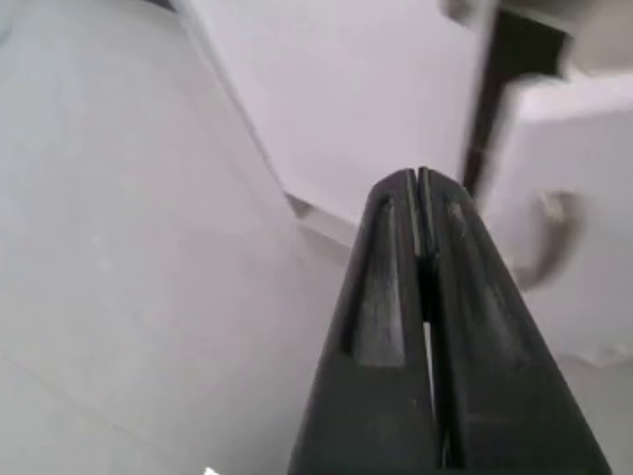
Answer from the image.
<question>What is the distance between the camera and the spot at <119, 80>? Use meters.</question>
<answer>1.141 metres</answer>
<question>What is the distance between the camera and the spot at <207, 90>? Use meters.</question>
<answer>1.095 metres</answer>
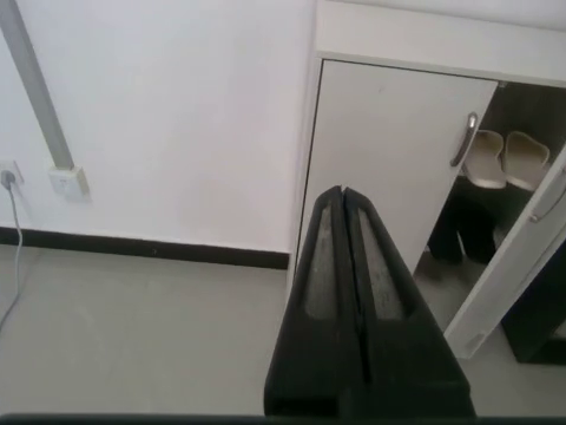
<question>What is the distance between the camera and the spot at <80, 269>? Use meters.</question>
<answer>1.141 metres</answer>
<question>What is the distance between the camera and the cabinet at <383, 141>? Use meters.</question>
<answer>0.568 metres</answer>
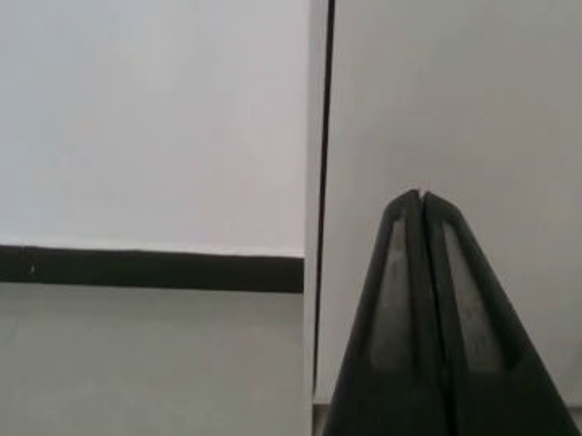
<question>What is the distance between the camera and the spot at <177, 236>? Use meters.</question>
<answer>0.742 metres</answer>
<question>What is the distance between the camera and the spot at <291, 123>? Use meters.</question>
<answer>0.618 metres</answer>
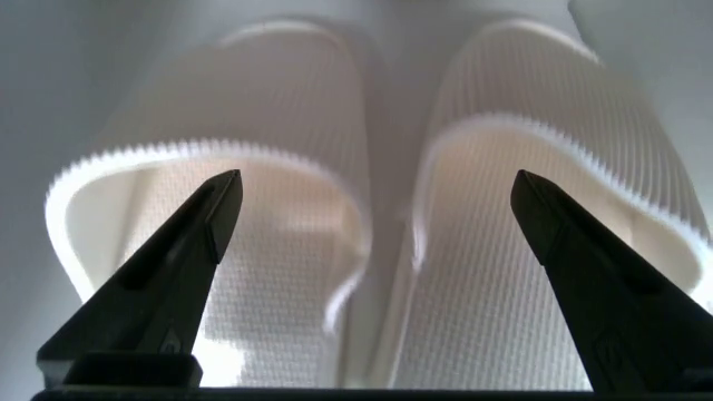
<question>What is the distance between the camera and the spot at <70, 147>? Use meters.</question>
<answer>0.195 metres</answer>
